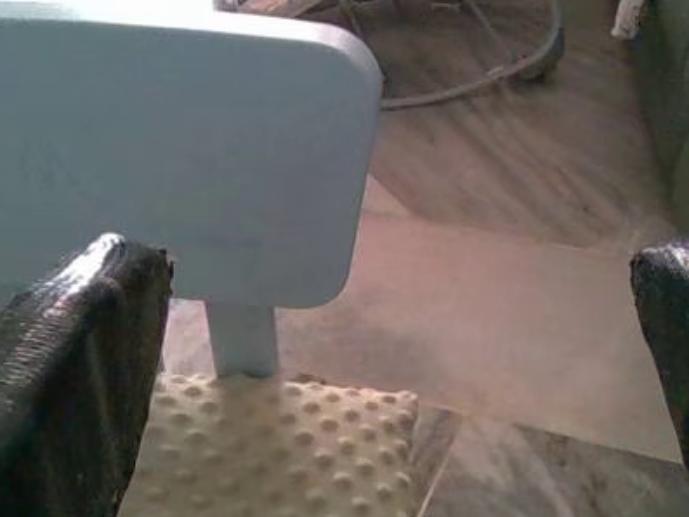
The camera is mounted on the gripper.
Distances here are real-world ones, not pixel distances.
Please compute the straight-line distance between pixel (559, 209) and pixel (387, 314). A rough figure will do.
Somewhere around 14 inches.
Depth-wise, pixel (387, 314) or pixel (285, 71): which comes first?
Pretty sure it's pixel (285, 71).
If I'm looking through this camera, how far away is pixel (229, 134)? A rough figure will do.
Close to 16 inches.
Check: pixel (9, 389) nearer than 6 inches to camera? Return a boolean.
True
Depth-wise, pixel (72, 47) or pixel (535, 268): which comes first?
Looks like pixel (72, 47).
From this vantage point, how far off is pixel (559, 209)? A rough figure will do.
Close to 45 inches.
